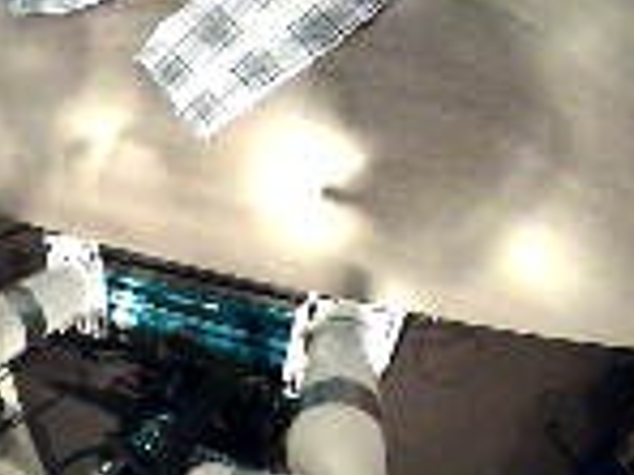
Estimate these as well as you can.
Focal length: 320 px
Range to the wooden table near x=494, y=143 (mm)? Approx. 297 millimetres.
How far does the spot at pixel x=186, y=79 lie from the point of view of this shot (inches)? Approx. 11.7 inches.
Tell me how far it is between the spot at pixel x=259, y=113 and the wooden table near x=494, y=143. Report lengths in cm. Approx. 22.4 centimetres.
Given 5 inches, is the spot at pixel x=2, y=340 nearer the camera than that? No.
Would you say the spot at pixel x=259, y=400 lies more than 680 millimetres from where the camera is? No.
